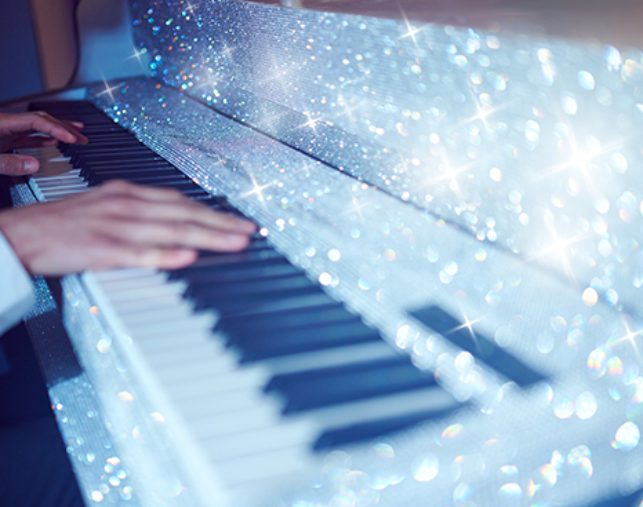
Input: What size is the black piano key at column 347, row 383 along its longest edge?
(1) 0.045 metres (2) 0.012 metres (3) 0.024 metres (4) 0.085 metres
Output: 4
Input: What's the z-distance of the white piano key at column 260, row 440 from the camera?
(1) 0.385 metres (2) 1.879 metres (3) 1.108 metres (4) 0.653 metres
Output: 1
